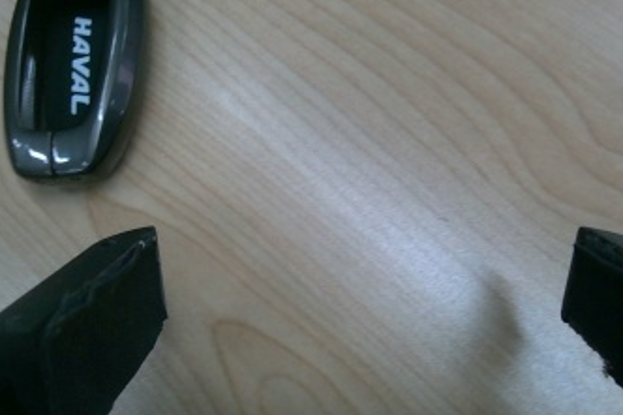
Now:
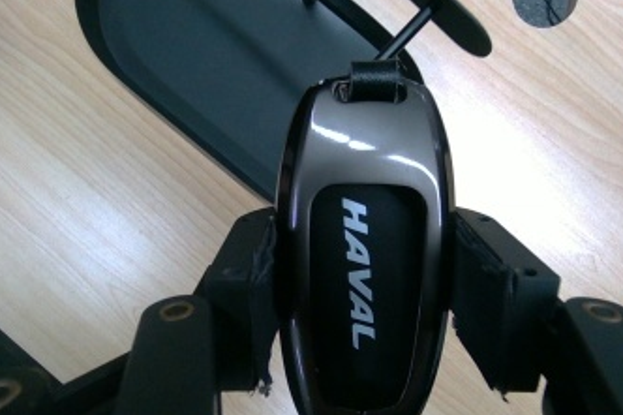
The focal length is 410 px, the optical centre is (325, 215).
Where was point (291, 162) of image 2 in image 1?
moved
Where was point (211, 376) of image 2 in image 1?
on the gripper
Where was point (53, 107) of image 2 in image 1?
out of view
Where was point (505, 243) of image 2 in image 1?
on the gripper
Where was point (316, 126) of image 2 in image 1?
moved
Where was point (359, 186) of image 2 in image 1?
moved
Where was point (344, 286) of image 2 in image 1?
moved
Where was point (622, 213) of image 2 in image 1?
out of view
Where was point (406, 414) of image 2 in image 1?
moved
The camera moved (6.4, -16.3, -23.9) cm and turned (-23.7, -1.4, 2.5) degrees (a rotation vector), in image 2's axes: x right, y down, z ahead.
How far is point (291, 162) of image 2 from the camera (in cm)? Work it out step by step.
Match in image 1: it moved, so can't triangulate
Estimated depth ≈ 9.4 cm
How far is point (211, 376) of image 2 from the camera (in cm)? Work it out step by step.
Match in image 1: it moves with the camera, so can't triangulate
Estimated depth ≈ 5.5 cm
